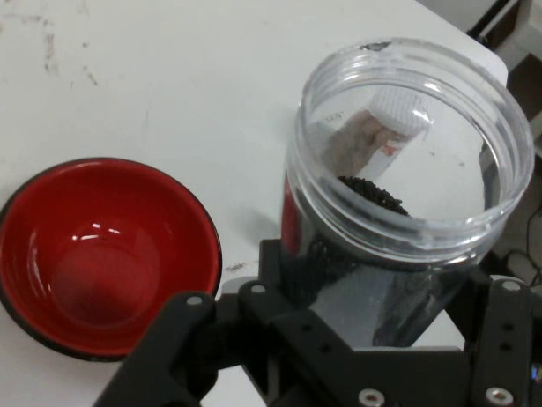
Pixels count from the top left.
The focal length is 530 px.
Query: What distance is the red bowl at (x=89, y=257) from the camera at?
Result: Depth: 42.4cm.
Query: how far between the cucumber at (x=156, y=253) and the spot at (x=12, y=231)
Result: The camera can't see the cucumber from here.
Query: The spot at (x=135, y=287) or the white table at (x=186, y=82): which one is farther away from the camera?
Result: The white table at (x=186, y=82) is farther.
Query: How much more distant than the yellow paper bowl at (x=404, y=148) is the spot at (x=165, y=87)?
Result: No yellow paper bowl in view, so I can't say.
